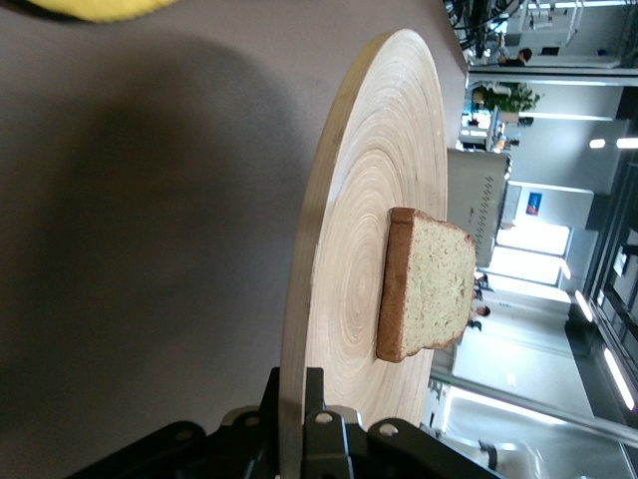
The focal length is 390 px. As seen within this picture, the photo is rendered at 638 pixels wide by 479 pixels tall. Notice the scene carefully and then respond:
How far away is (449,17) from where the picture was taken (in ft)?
2.762

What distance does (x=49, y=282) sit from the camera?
0.152m

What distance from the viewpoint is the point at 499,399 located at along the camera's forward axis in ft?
4.832

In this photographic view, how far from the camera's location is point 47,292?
15.2cm

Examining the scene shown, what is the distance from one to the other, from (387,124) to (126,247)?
158 millimetres

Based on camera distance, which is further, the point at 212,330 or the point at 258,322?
the point at 258,322

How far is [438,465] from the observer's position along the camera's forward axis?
0.094m

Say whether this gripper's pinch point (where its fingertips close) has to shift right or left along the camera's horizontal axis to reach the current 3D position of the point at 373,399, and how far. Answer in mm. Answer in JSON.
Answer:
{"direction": "right", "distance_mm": 44}

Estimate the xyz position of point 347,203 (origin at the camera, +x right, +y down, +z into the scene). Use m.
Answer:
(0.014, -0.022, 0.209)

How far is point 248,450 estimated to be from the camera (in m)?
0.099

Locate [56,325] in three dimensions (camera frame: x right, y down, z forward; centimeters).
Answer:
(-10.9, 3.4, 15.7)

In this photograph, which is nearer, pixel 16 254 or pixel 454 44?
pixel 16 254

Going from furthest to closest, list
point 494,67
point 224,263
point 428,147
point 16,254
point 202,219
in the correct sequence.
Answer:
point 494,67, point 428,147, point 224,263, point 202,219, point 16,254

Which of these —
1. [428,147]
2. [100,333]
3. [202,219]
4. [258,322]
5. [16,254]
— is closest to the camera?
[16,254]

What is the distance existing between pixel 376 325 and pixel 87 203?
178 mm

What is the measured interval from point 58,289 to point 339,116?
0.433 ft

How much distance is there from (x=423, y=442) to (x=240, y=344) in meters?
0.209

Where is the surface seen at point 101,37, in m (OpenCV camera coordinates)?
(-0.089, -0.083, 0.154)

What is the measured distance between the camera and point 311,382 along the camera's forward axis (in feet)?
0.482

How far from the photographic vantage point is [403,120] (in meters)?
0.245

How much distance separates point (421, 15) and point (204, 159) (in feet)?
1.835

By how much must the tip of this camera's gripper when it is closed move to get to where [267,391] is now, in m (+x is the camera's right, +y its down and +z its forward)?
(-0.010, -0.008, -0.023)

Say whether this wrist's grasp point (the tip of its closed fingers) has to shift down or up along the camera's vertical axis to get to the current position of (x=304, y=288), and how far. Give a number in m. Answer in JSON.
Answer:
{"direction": "up", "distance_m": 0.048}

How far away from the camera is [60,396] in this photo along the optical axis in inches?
6.47

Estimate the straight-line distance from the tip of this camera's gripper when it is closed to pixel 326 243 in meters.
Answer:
0.070

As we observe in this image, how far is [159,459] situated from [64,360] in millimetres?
93

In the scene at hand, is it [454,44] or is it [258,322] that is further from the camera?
[454,44]
